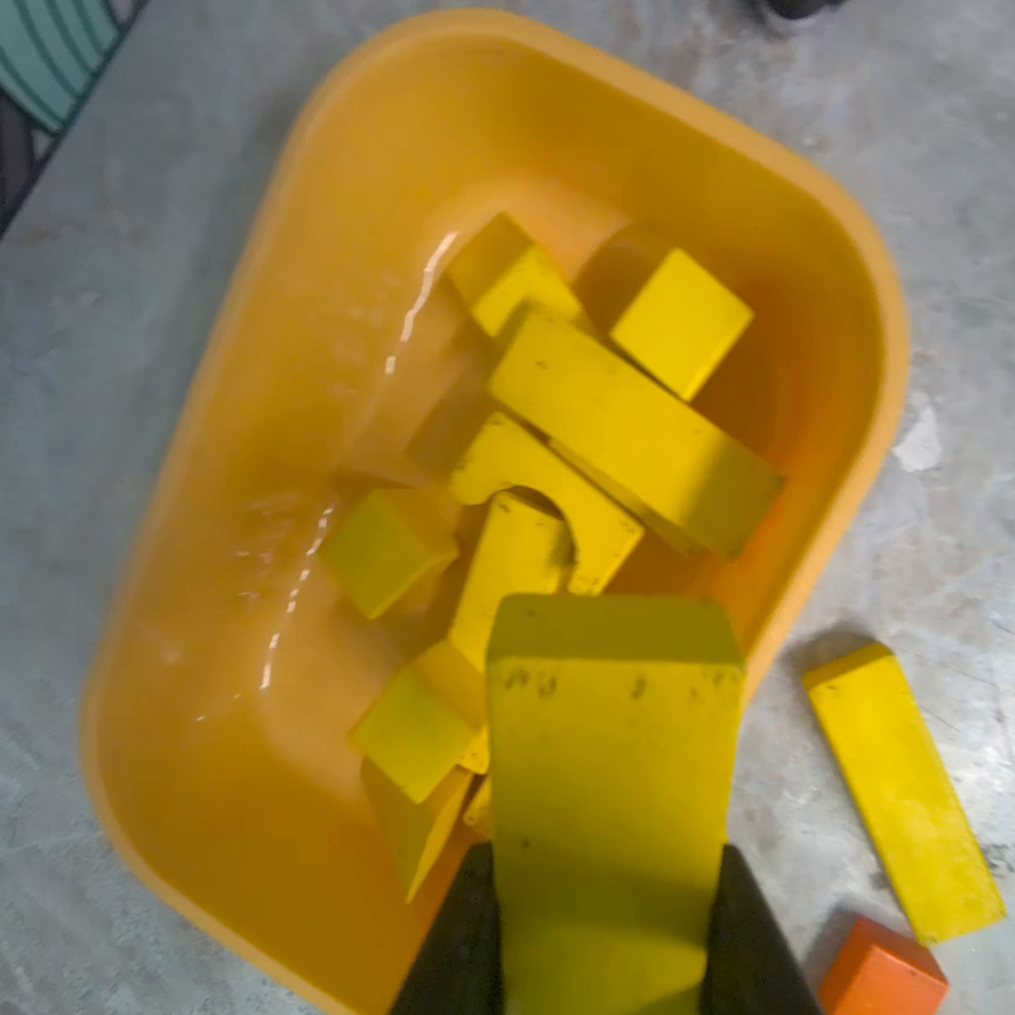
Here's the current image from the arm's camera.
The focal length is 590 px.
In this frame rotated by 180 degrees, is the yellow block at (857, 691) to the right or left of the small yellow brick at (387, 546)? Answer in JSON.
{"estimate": "left"}
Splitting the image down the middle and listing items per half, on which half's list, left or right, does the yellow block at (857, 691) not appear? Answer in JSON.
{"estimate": "left"}
